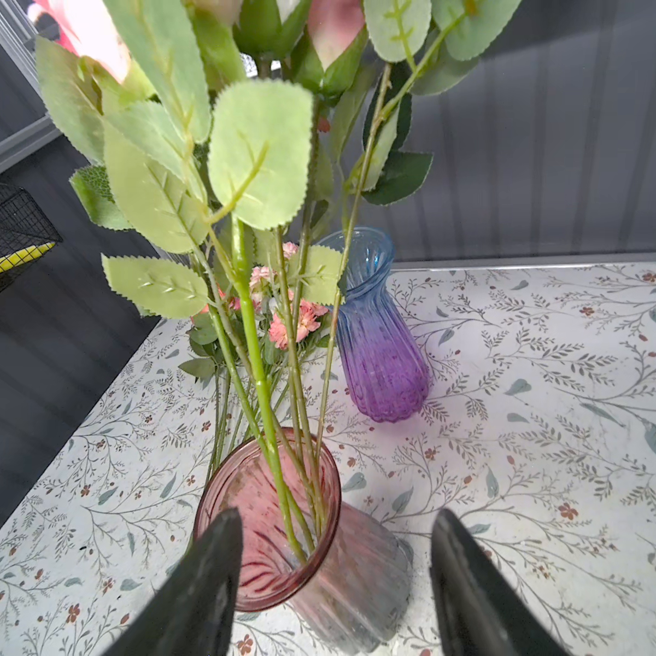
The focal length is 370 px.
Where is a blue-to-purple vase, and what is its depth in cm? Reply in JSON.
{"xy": [386, 367], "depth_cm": 40.3}
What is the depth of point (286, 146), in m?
0.124
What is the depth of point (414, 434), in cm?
45.3
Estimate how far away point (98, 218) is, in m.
0.204
